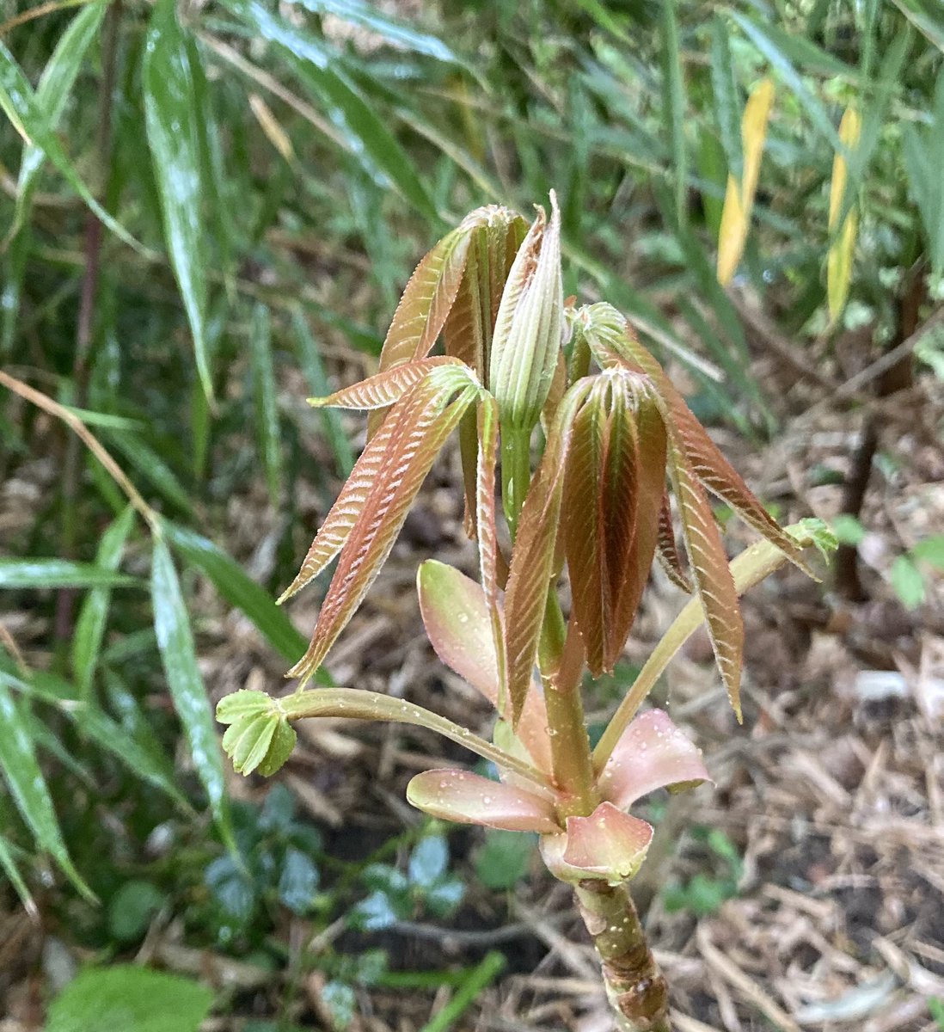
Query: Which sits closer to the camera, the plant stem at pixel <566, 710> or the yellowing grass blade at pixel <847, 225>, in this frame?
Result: The plant stem.
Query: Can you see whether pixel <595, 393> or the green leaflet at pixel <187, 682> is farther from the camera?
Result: The green leaflet at pixel <187, 682>.
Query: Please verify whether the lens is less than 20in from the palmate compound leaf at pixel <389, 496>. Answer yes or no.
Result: Yes.
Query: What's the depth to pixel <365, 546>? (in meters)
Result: 0.284m.
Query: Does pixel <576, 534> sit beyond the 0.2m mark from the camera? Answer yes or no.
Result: Yes.
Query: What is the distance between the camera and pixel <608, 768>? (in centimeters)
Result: 34.7cm.
